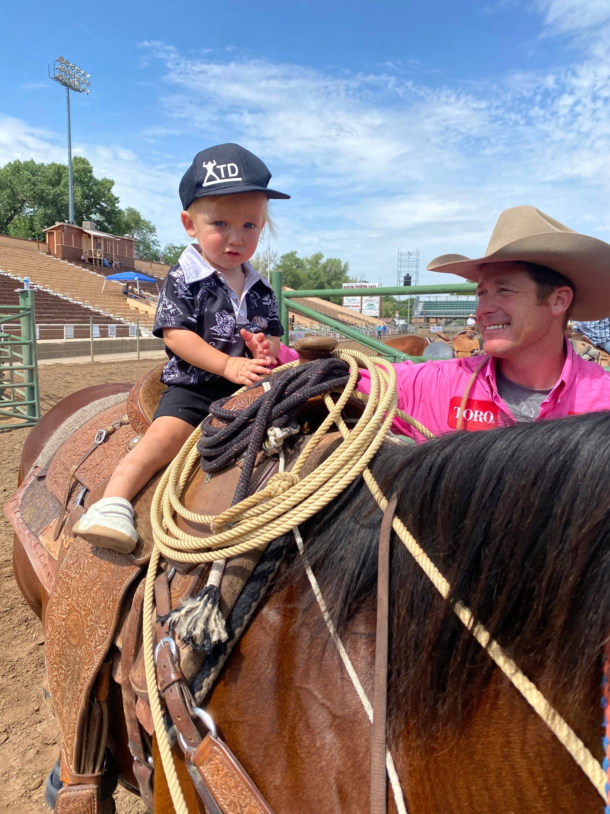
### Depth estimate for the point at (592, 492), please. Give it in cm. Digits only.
56.1

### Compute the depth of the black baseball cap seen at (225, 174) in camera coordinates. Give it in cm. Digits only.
105.3

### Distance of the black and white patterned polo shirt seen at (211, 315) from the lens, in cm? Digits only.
111.1

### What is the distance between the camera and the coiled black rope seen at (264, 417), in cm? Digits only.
80.3

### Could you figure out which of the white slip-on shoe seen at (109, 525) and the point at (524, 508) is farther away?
white slip-on shoe seen at (109, 525)

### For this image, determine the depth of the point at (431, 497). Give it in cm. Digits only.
64.9

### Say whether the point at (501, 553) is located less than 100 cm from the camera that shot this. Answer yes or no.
Yes

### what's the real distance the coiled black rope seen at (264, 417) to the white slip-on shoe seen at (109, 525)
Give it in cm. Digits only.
29.9

